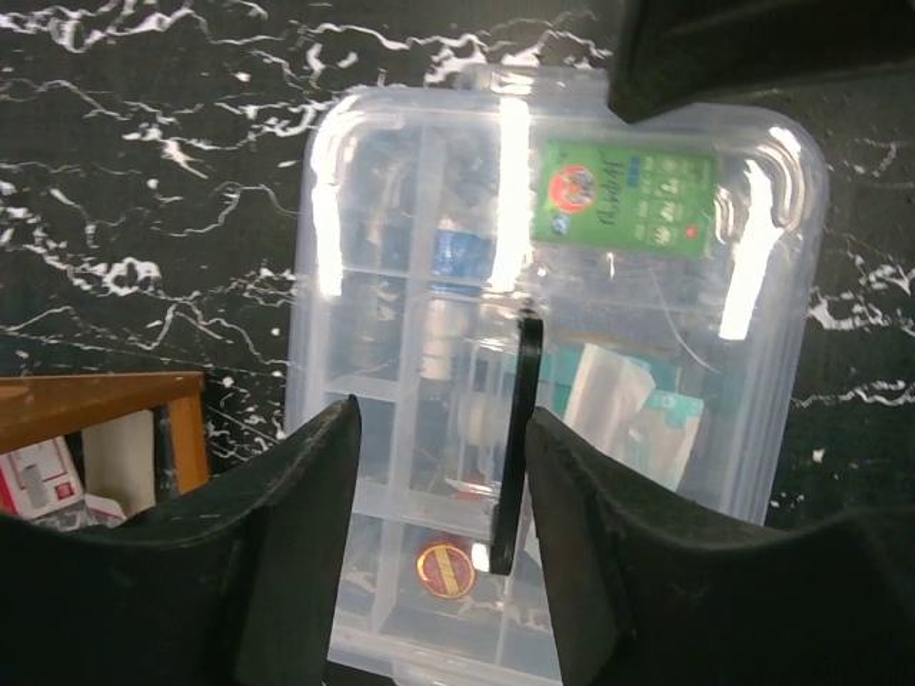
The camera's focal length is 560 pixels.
(1) Suppose the green packet near (608, 196) was accidentally set down in the lid's spot. To return it, should it go left or right in this view?
Solution: Right
(2) Approaching the green packet near (608, 196) to sweep it over to the lid: come at it from the right or left, in camera terms?
Solution: Right
